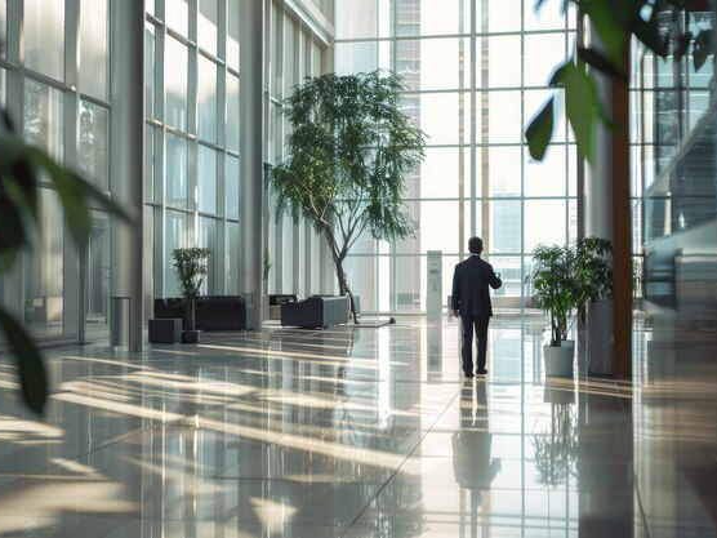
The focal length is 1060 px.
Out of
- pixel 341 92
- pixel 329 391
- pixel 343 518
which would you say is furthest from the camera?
pixel 341 92

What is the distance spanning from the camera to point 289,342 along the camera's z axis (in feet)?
65.0

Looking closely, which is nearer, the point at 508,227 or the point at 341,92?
the point at 341,92

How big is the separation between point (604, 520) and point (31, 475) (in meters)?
3.20

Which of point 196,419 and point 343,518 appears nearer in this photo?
point 343,518

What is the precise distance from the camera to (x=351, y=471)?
20.8 ft

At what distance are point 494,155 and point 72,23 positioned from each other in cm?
1753

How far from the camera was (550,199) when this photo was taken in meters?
33.7

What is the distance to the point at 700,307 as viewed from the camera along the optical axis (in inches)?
95.8

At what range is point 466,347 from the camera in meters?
12.7

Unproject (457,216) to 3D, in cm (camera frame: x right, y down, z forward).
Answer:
(319, -171, 3439)

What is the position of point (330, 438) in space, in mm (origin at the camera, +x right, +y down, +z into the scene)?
(-201, 1226, 7709)

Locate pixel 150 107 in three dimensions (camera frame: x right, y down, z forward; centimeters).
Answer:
(-449, -347, 2284)

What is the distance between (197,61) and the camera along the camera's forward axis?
25.8 meters

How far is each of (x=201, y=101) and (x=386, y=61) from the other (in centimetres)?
1096

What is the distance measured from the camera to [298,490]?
18.9 feet

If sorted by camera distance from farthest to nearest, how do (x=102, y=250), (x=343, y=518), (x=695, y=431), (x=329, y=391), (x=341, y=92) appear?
(x=341, y=92), (x=102, y=250), (x=329, y=391), (x=343, y=518), (x=695, y=431)

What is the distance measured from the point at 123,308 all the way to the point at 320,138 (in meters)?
12.0

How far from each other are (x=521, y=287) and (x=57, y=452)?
2665 cm

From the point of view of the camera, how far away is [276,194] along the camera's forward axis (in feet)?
99.6

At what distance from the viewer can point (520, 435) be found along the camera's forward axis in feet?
25.8

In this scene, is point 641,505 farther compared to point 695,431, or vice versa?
point 641,505

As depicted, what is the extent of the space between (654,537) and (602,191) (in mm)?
9150
